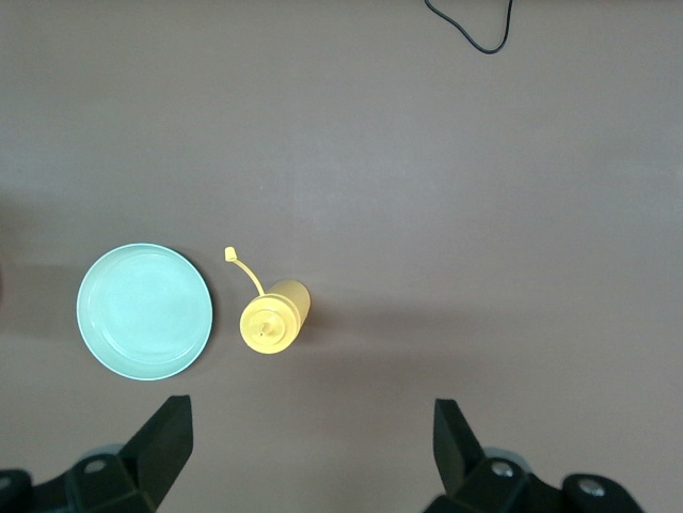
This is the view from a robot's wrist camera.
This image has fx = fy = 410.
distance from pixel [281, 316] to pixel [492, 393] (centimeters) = 35.6
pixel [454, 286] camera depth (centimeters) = 59.3
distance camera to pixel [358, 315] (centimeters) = 60.1
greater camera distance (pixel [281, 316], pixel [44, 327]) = pixel [44, 327]
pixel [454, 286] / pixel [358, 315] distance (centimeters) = 14.4
